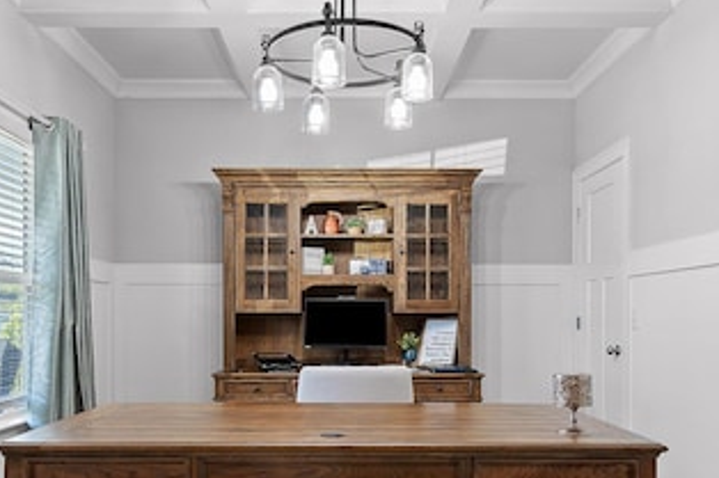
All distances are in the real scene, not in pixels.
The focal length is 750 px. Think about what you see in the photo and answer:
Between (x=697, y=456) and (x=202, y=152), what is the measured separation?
11.4 feet

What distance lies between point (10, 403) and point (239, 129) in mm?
2361

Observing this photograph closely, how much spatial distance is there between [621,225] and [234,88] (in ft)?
8.57

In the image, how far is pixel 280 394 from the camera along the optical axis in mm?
4516

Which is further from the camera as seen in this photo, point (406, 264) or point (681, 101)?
point (406, 264)

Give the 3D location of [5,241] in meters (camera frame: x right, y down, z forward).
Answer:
(-1.69, 0.02, 3.53)

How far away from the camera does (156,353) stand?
16.2 feet

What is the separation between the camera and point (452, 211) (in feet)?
15.7

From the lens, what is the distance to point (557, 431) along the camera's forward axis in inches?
82.4

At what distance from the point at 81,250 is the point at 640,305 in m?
2.95

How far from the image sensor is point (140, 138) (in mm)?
5083

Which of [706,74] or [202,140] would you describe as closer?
[706,74]

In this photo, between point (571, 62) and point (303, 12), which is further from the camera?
point (571, 62)

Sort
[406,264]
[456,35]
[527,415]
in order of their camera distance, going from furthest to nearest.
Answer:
[406,264] → [456,35] → [527,415]

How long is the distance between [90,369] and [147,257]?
4.11 feet

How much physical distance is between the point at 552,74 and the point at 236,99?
2083 millimetres

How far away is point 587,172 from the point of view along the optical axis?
4826mm

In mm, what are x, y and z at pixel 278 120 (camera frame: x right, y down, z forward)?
(-552, -785, 5114)

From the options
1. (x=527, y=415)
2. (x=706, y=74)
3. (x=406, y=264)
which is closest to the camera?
(x=527, y=415)

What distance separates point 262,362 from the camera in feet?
15.3

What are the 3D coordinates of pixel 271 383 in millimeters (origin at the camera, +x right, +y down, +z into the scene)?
(-544, 891, 4510)

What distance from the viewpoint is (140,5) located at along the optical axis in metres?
3.66

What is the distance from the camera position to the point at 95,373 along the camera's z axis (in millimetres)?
4198
